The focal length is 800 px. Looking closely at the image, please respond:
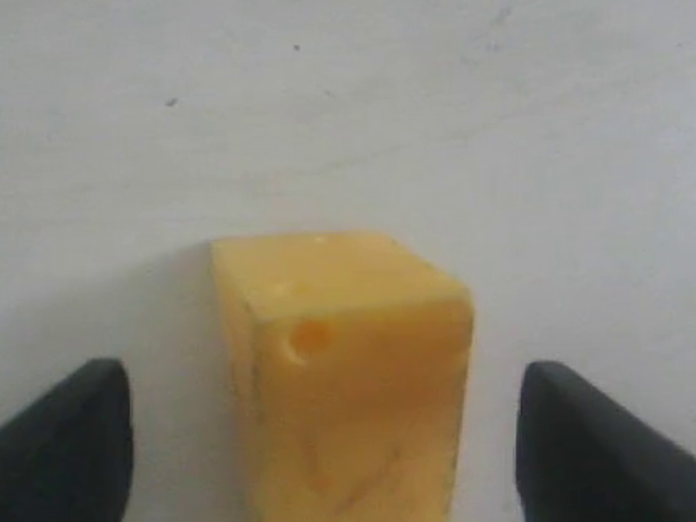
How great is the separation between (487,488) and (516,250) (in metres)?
0.050

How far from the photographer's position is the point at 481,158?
17.1 centimetres

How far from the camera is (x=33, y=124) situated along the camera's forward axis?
0.470 feet

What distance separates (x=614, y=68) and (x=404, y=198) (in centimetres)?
6.1

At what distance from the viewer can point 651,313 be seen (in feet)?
0.586

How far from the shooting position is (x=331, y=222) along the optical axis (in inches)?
6.19

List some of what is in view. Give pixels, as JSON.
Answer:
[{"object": "yellow sponge", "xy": [348, 432]}]

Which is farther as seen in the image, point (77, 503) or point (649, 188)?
point (649, 188)

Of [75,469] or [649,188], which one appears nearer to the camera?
[75,469]

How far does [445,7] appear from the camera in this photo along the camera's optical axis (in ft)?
0.547

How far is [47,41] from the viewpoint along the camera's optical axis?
5.64 inches

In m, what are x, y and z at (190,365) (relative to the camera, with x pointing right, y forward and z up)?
(-0.029, 0.149, -0.020)

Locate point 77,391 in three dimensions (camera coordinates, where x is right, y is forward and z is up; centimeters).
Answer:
(-3.6, 10.7, -1.7)

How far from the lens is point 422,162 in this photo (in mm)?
166

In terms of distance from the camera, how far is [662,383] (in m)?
0.176

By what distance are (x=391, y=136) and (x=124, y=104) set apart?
0.053 m
